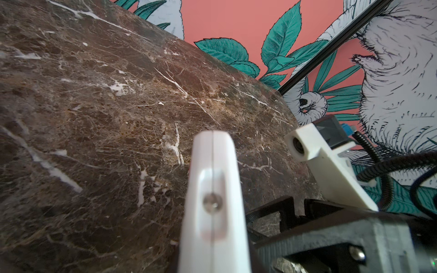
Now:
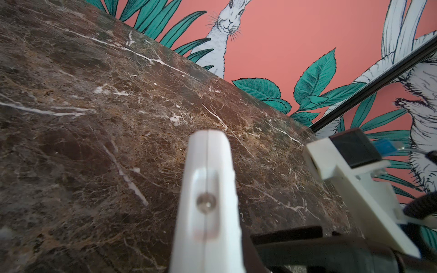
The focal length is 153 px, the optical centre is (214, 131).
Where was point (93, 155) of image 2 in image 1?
out of view
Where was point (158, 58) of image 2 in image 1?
[89, 10]
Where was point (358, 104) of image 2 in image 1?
[321, 63]
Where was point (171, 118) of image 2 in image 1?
[111, 86]
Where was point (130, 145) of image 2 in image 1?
[49, 123]
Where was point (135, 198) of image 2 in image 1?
[62, 185]
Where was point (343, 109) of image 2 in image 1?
[307, 69]
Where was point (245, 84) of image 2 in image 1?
[210, 46]
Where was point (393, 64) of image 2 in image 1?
[353, 19]
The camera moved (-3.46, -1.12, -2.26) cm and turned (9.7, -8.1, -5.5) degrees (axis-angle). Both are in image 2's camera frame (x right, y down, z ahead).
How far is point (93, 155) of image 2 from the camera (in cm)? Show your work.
Same point in image 1: out of view, so can't triangulate
Depth ≈ 17.1 cm
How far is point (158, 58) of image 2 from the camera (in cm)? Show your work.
Same point in image 1: (89, 10)
Lens distortion: small, but non-square pixels can throw off triangulation
Depth ≈ 35.9 cm
